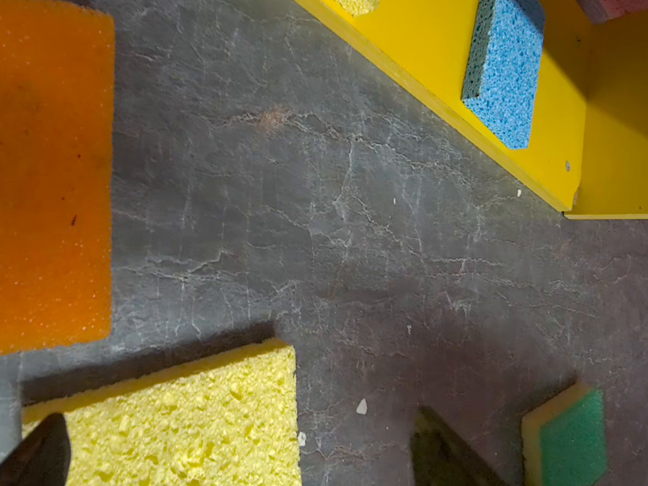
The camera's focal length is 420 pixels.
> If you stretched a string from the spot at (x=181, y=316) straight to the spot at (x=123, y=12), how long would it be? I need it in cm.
Best guess: 13.1 centimetres.
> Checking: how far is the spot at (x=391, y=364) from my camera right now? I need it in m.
Estimated at 0.294 metres.
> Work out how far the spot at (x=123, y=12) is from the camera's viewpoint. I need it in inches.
About 6.4 inches.
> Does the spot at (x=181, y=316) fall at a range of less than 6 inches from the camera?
No.
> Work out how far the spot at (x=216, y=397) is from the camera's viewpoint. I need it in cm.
That's 18.8 centimetres.
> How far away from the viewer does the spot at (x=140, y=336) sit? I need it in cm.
17.8 centimetres, roughly.
